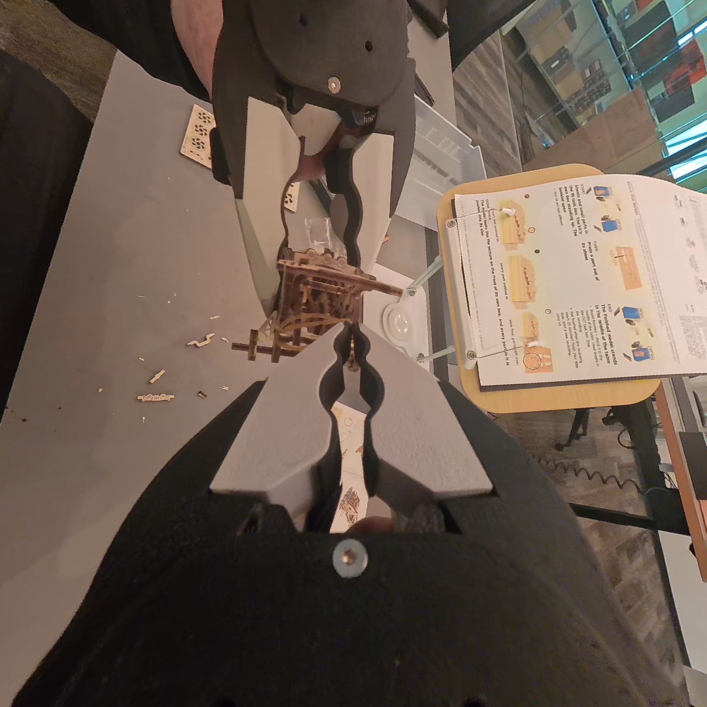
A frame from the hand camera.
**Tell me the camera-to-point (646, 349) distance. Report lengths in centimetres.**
36.7 centimeters.

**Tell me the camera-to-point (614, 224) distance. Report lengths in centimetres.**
40.2 centimeters.

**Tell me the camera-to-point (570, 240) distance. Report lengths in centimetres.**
40.4 centimeters.

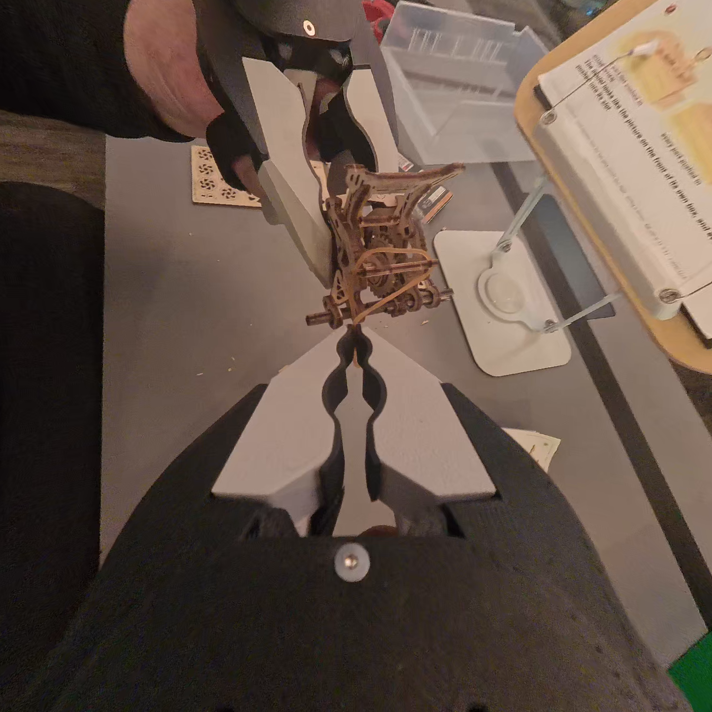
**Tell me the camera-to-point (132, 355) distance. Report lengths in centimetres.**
27.5 centimeters.

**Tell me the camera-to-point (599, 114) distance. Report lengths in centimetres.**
27.0 centimeters.

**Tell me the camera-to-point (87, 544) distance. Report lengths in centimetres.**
22.4 centimeters.

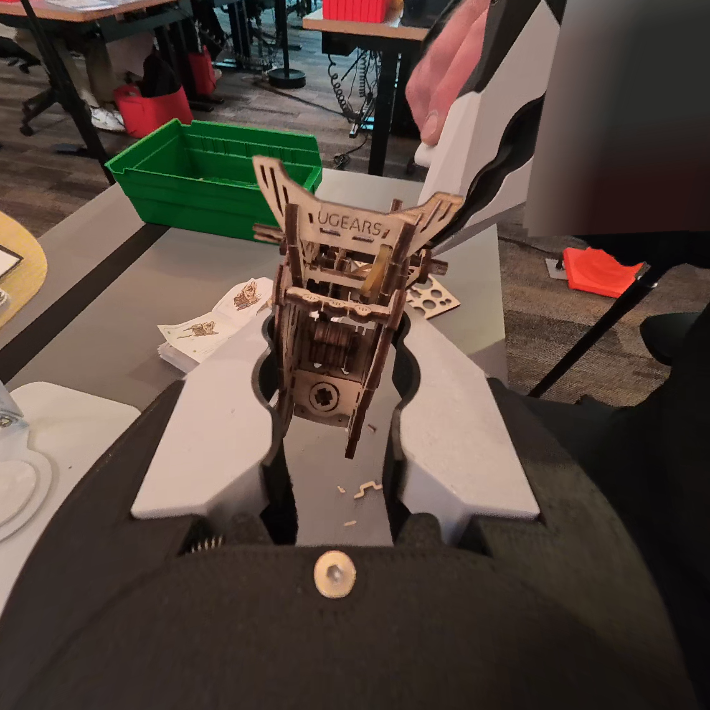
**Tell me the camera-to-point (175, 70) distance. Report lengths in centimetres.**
249.1 centimeters.

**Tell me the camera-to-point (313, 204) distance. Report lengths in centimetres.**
9.4 centimeters.

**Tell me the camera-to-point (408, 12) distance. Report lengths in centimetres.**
135.1 centimeters.

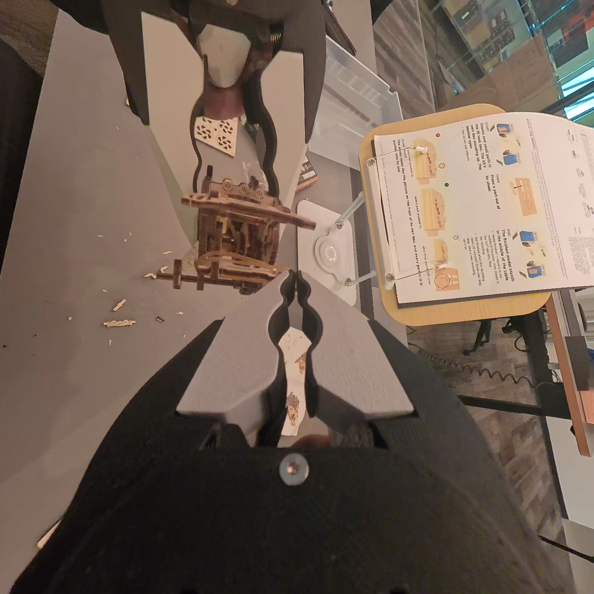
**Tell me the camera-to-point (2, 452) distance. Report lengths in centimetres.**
24.2 centimeters.

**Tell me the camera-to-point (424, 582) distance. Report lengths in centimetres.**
3.7 centimeters.

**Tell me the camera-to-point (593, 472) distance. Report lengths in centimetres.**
299.0 centimeters.

